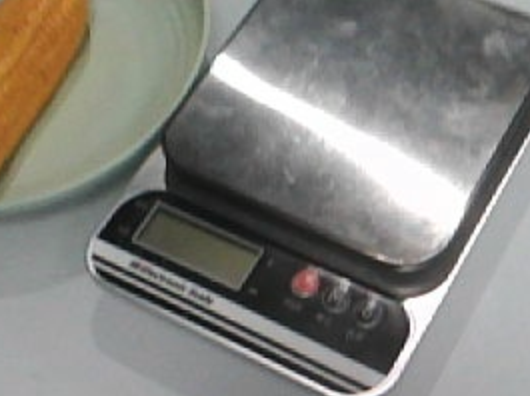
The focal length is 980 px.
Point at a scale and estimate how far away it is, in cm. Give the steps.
Position in the image: (305, 215)
Endpoints: (194, 84), (474, 234)
Size in pixels = sqrt((474 - 194)**2 + (234 - 84)**2) = 318 px
Physical size ~ 14.3 cm
Depth = focal length * physical size / size in pixels = 980 * 14.3 / 318 = 44.1 cm
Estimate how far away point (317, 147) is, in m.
0.419
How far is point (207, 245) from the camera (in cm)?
41.5
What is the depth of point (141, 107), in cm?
47.4
